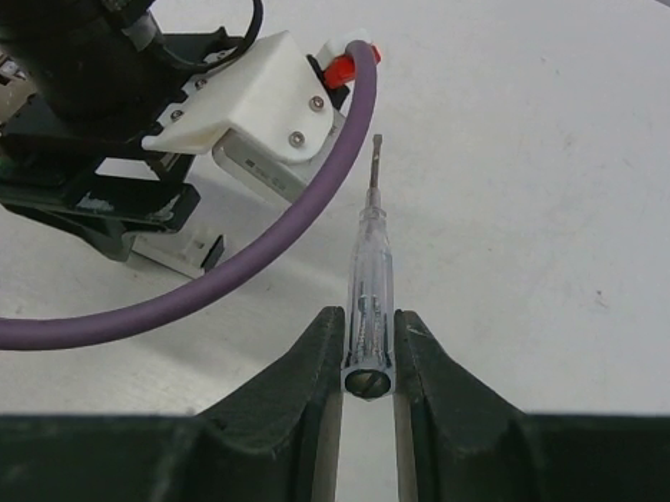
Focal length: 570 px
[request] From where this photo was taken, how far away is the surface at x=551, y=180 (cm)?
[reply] 43.4 cm.
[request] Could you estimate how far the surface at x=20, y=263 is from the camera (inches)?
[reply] 13.3 in.
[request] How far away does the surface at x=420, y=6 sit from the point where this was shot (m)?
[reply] 0.494 m.
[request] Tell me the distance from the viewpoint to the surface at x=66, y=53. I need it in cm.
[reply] 21.2 cm.
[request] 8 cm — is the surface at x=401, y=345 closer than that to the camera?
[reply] No.
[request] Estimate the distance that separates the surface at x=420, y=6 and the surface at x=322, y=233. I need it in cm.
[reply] 25.0 cm.
